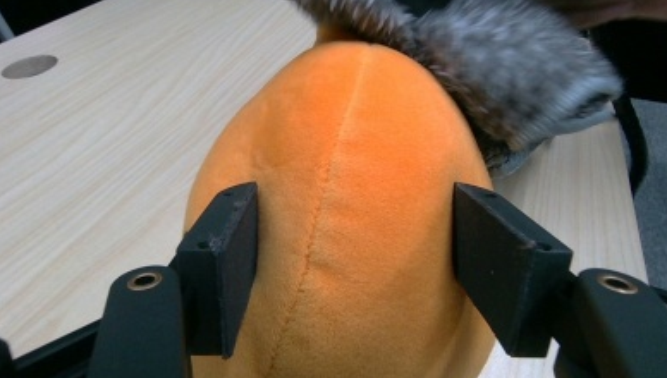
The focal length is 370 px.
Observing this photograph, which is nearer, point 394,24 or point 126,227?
point 394,24

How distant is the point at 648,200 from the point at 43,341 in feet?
4.663

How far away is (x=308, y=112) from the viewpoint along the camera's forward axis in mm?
93

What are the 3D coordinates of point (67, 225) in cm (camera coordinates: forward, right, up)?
(21.7, -15.9, -2.2)

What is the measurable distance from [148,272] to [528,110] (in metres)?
0.122

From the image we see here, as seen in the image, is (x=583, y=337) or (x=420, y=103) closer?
(x=583, y=337)

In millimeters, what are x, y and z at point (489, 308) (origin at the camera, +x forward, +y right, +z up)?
(79, 33, -25)

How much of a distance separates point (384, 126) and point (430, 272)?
1.43 inches

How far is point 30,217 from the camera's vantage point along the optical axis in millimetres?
221

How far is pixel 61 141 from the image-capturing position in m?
0.274

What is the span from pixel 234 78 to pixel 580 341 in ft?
1.068

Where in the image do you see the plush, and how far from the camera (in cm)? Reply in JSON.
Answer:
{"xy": [344, 167], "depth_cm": 8.6}

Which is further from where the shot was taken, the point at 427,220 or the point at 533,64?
the point at 533,64

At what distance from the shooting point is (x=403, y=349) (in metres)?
0.084

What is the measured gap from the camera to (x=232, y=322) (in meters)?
0.073

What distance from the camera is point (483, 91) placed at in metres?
0.126

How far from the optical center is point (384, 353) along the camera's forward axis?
8.2 centimetres

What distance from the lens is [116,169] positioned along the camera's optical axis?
251mm
